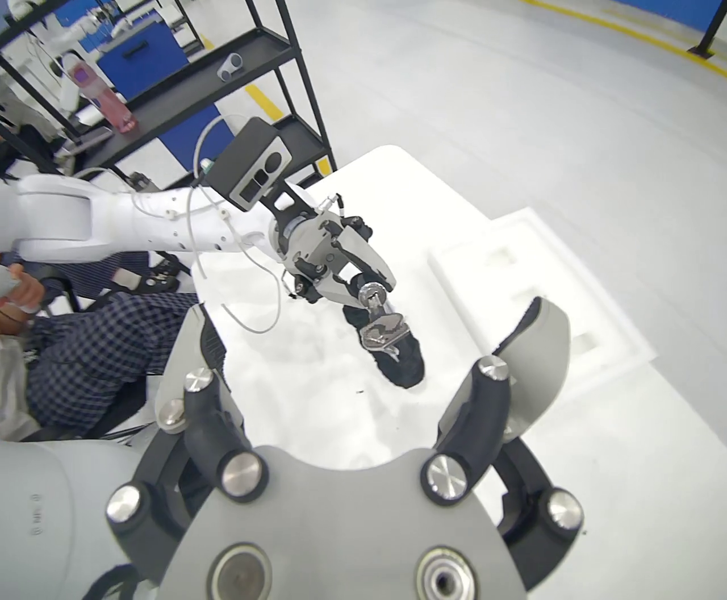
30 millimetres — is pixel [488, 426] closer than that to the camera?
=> No.
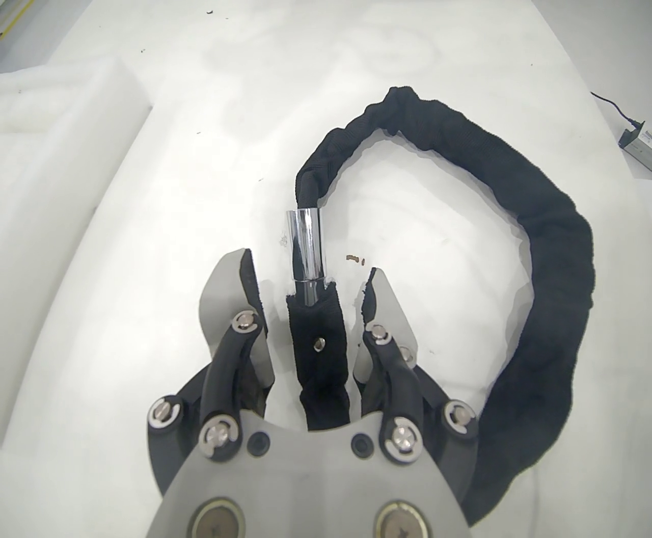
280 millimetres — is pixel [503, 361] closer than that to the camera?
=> Yes.
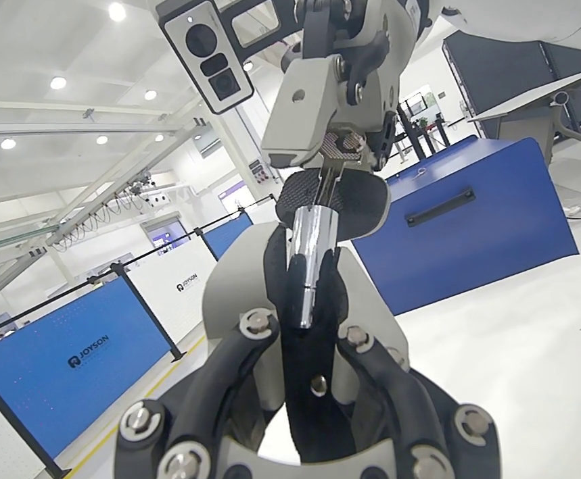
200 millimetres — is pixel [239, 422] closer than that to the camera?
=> Yes.
